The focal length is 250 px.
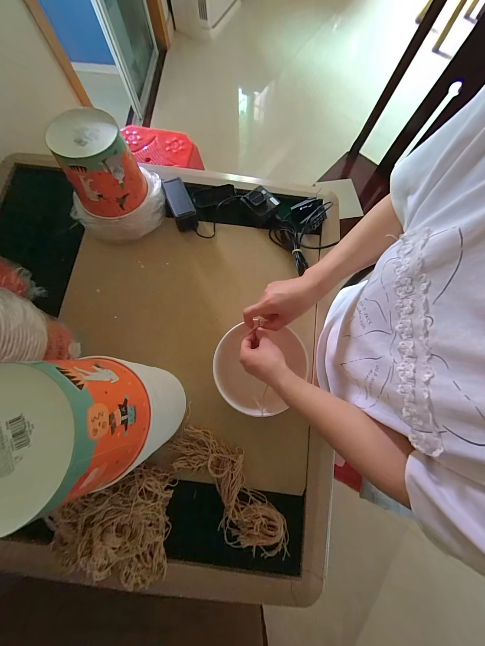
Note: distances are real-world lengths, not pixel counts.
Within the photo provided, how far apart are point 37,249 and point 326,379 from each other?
90.4cm

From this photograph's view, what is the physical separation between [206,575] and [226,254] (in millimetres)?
668

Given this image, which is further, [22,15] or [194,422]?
[22,15]

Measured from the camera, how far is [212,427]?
53.6cm

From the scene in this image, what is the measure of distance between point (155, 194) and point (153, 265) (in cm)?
16.7

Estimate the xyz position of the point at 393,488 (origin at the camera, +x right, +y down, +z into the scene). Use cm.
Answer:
(18.1, 20.0, 30.1)

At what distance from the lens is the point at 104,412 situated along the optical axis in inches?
9.38

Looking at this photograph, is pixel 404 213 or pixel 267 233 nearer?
pixel 404 213

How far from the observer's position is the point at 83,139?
475mm

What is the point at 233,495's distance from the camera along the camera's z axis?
1.571 feet

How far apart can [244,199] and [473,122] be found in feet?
1.492

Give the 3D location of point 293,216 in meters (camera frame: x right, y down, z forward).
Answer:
(0.129, -0.267, 0.629)

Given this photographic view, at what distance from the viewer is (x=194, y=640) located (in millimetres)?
547

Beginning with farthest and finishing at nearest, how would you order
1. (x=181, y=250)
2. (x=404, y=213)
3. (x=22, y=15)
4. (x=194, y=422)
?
1. (x=22, y=15)
2. (x=181, y=250)
3. (x=194, y=422)
4. (x=404, y=213)

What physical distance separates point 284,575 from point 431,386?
492 millimetres

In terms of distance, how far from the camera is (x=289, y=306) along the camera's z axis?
400mm

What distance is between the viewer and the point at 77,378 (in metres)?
0.233

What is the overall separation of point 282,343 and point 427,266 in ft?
1.442

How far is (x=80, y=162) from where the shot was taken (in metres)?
0.455

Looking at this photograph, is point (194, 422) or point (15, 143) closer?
point (194, 422)

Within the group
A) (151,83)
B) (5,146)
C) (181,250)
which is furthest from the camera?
(151,83)

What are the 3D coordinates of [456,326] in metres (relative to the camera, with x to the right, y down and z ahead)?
(0.190, 0.003, 0.222)

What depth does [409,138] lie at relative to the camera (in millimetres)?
974
